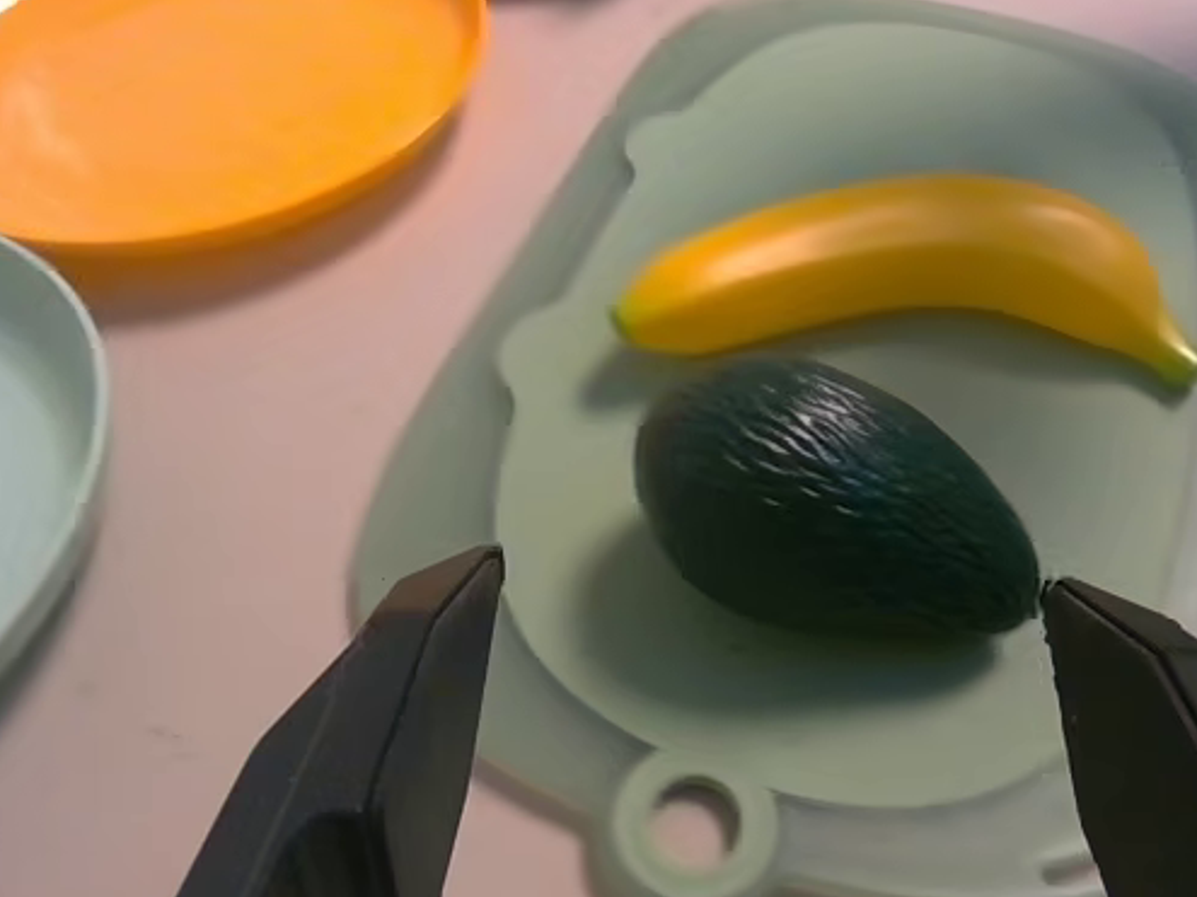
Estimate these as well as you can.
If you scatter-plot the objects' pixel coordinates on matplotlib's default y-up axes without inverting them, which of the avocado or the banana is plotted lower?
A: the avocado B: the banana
B
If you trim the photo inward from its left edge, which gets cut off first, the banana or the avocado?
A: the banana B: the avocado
B
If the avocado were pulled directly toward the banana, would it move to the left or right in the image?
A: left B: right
B
